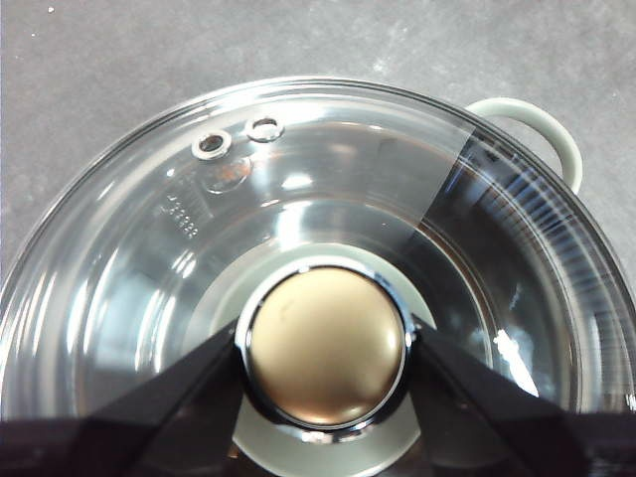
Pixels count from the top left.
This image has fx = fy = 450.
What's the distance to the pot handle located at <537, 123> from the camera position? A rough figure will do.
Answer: 9in
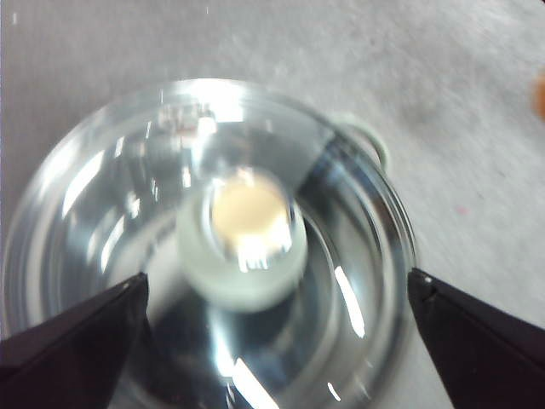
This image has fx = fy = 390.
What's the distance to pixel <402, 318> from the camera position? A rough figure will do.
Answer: 10in
